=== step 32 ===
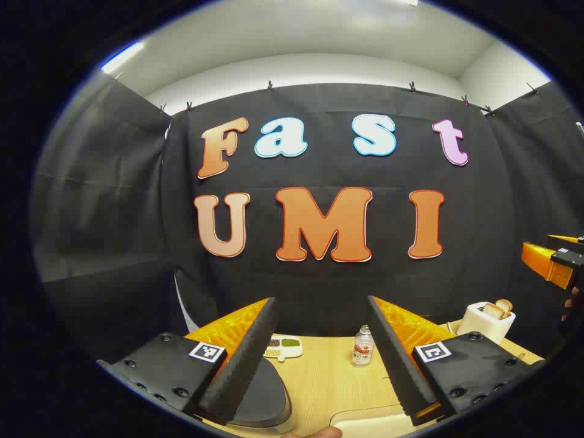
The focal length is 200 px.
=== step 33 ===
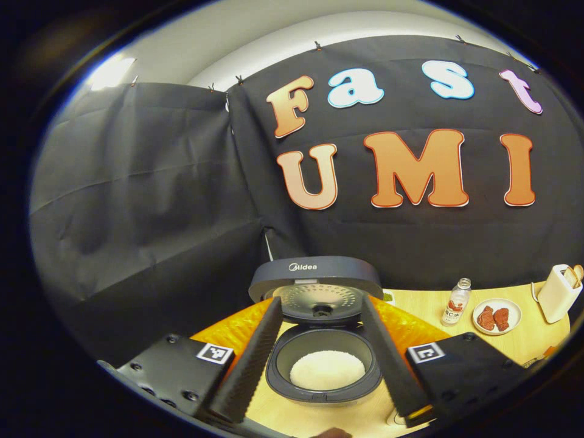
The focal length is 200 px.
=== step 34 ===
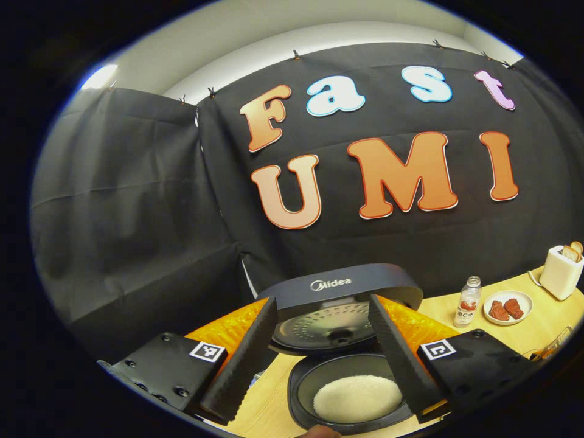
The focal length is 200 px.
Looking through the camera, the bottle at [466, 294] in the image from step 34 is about 12.8 inches away.
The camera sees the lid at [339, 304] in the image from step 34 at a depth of 6.8 inches.
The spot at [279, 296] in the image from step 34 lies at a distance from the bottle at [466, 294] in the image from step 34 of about 20.3 inches.
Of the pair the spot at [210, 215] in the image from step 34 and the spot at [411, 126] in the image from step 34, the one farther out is the spot at [210, 215] in the image from step 34.
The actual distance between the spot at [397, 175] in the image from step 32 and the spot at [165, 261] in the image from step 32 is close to 48.0 inches.
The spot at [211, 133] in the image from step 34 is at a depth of 37.4 inches.
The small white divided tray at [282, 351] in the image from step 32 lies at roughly 22.4 inches from the camera.
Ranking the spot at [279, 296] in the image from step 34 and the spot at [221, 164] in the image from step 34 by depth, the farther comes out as the spot at [221, 164] in the image from step 34.
